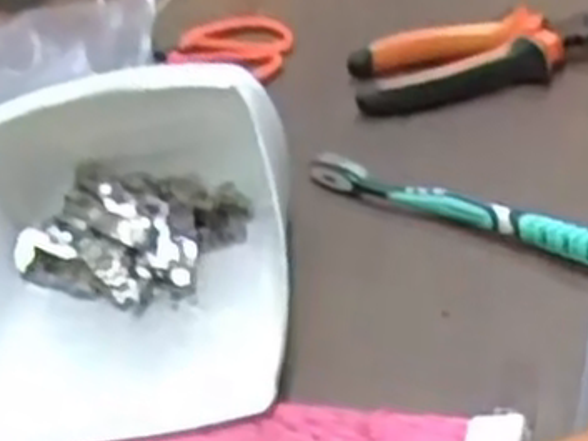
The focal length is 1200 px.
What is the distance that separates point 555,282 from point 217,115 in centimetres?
18.1

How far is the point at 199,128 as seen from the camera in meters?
0.603

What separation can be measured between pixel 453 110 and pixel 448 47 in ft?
0.177

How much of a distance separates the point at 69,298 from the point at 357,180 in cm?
15.6

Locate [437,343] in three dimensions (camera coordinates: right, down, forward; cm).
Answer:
(6.6, 5.6, 54.5)

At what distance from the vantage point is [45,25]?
0.778 m

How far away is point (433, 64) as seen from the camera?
688 mm

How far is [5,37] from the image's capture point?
2.533 feet

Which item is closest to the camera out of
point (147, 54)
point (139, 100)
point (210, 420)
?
point (210, 420)

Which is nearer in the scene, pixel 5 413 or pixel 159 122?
pixel 5 413

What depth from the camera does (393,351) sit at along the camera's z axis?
0.549 metres

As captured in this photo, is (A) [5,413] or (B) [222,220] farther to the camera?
(B) [222,220]

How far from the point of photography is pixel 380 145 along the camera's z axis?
0.649 metres

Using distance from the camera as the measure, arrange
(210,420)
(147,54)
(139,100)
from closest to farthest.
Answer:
(210,420), (139,100), (147,54)

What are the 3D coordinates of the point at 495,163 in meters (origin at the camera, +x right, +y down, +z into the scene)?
(0.104, -0.029, 0.616)

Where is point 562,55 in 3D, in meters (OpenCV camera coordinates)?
(0.150, -0.092, 0.665)

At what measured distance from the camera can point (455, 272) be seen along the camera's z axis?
1.875ft

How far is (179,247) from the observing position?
58.8cm

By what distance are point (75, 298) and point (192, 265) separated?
0.194 feet

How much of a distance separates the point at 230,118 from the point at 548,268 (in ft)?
0.556

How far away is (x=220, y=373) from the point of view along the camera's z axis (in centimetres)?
53.3

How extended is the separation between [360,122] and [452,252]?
118 millimetres
